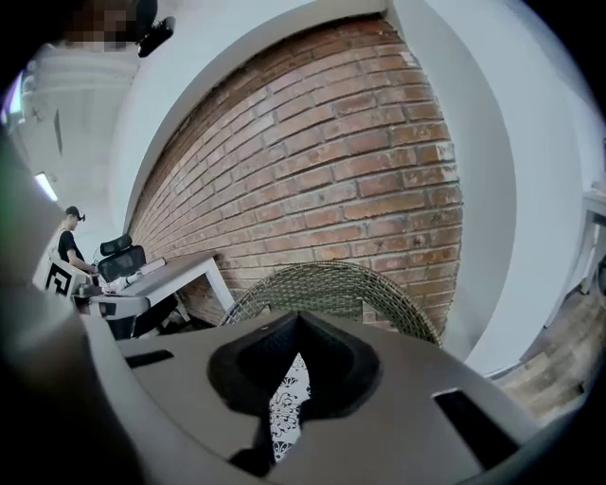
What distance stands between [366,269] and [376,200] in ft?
0.639

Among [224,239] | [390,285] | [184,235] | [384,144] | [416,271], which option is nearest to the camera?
[390,285]

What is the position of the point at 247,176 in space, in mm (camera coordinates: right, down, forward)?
(-196, -241, 484)

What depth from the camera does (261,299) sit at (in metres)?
0.417

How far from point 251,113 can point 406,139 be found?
0.503 metres

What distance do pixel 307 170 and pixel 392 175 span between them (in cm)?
24.4

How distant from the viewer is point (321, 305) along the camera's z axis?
0.393m

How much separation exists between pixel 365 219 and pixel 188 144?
2.868 ft

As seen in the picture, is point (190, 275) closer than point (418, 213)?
No

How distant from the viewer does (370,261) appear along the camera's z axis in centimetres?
43.2

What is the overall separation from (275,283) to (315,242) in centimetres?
18.5

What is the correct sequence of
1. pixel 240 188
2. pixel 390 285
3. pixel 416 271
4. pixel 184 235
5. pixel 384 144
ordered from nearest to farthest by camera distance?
pixel 390 285 < pixel 384 144 < pixel 416 271 < pixel 240 188 < pixel 184 235

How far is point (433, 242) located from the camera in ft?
1.123

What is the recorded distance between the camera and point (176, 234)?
81.0 centimetres

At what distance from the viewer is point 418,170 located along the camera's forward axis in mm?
300

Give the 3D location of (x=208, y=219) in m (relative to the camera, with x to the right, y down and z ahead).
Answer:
(-0.451, -0.112, 0.629)

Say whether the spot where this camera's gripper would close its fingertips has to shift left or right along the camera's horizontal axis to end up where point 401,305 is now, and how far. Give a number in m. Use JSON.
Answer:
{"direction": "right", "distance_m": 0.215}

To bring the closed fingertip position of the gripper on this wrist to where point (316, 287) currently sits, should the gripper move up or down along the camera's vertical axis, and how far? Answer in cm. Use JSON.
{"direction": "down", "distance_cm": 7.7}

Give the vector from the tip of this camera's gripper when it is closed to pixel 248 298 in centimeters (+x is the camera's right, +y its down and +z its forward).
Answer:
(-15.4, 12.1, 30.4)

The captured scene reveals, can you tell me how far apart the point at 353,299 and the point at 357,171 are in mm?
347

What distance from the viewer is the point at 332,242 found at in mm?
453

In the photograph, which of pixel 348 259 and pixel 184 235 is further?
pixel 184 235

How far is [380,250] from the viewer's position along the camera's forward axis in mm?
409

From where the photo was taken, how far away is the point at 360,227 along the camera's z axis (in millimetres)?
409

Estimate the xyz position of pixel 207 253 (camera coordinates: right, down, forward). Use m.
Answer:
(-0.473, 0.057, 0.656)

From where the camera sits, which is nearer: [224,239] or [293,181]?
[293,181]

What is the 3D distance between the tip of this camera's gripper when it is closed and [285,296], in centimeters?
33.6
